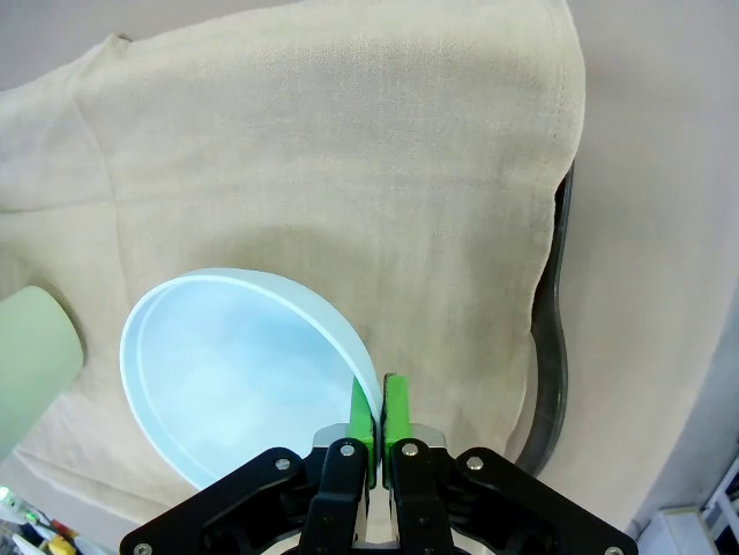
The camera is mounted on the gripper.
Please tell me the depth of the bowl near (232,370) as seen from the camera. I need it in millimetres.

~172 millimetres

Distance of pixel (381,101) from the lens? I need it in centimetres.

~14.4 centimetres

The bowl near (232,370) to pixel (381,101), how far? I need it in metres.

~0.125 metres

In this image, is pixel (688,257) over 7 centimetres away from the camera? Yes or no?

Yes

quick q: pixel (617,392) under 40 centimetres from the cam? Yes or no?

Yes

